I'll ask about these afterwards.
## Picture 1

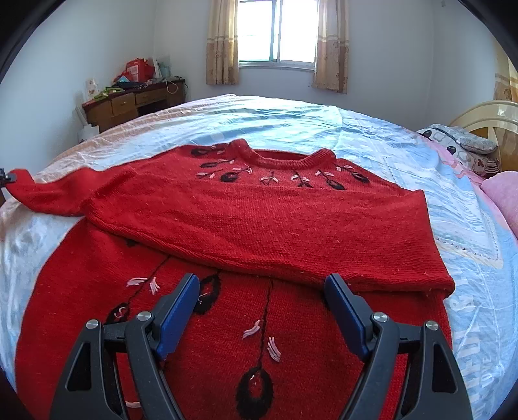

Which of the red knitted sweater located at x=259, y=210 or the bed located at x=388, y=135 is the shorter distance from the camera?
red knitted sweater

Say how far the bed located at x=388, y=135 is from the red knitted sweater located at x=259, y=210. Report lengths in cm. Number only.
66.0

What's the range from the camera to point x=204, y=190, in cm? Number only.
20.3

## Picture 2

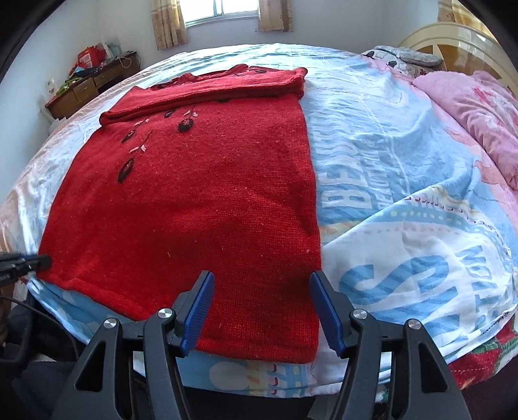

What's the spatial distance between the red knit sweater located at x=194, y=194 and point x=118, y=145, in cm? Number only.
17.5

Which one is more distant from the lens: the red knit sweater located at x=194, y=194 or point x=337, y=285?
red knit sweater located at x=194, y=194

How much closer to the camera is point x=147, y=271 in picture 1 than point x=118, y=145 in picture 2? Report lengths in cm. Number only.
8.6

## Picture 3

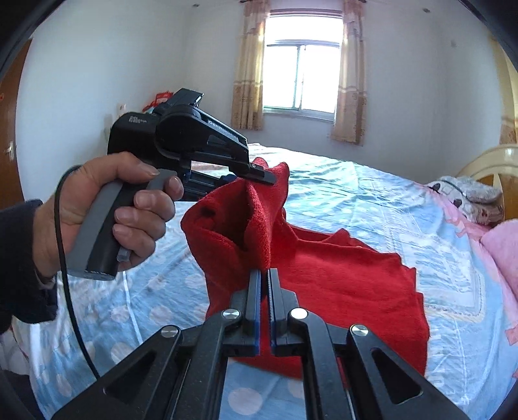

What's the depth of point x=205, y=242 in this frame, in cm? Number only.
13.5

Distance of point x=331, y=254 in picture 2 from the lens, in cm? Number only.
13.0

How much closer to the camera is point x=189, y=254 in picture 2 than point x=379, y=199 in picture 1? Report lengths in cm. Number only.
6.2

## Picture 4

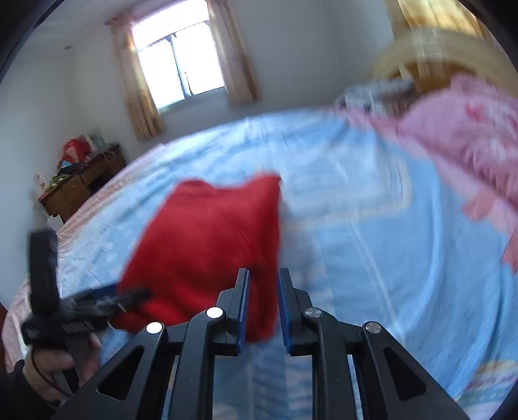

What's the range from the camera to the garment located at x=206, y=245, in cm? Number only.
19.3

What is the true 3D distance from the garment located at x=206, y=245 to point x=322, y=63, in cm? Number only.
223.1

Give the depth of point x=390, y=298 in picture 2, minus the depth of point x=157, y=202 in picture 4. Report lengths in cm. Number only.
-31.5

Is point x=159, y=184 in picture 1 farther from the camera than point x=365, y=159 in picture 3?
No.

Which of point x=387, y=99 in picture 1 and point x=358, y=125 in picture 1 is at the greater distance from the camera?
point x=387, y=99 in picture 1

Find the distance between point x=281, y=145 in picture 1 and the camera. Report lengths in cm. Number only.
34.4

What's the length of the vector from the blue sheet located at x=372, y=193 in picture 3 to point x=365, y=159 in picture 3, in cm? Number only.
145.2

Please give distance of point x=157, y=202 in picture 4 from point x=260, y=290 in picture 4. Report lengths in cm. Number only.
37.5

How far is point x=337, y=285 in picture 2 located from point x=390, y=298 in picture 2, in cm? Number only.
4.4

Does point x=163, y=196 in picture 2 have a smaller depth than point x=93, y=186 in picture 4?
Yes.

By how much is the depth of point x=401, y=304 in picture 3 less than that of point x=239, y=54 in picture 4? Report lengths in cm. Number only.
121.7

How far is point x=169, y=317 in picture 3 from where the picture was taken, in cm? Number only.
18.2

